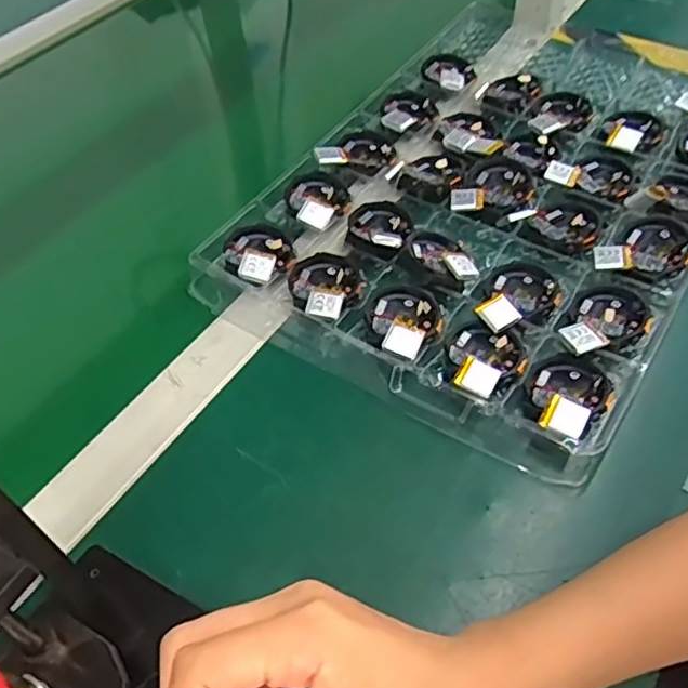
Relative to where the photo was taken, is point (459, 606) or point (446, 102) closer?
point (459, 606)

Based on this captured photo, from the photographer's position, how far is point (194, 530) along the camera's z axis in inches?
14.06

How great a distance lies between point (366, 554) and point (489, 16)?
55.6cm

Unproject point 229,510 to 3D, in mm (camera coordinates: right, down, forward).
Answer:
(-63, 92, 366)

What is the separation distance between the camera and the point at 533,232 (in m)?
0.477

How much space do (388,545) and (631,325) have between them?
21.2 cm

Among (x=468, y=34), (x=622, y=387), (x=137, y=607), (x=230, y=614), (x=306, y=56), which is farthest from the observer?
(x=306, y=56)

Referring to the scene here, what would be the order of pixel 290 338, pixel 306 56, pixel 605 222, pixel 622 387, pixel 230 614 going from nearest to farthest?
pixel 230 614, pixel 622 387, pixel 290 338, pixel 605 222, pixel 306 56

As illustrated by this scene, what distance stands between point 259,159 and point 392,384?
0.763 meters

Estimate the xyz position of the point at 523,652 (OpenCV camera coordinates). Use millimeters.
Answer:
(66, 113, 237)

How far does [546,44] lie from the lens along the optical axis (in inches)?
25.94

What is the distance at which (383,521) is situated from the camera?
1.169 feet

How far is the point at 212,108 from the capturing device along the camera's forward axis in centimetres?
96.7

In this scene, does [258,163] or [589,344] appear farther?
[258,163]

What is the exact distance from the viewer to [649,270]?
17.44 inches

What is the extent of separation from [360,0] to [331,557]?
870 millimetres

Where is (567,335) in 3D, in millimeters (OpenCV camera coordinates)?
(137, -5, 405)

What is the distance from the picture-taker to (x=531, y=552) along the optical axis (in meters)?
0.340

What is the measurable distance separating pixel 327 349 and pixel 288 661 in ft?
0.779

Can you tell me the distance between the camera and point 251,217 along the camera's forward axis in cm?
50.4

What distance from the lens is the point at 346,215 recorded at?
0.493 meters

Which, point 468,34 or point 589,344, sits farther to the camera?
point 468,34

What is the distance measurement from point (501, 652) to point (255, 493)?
0.576ft
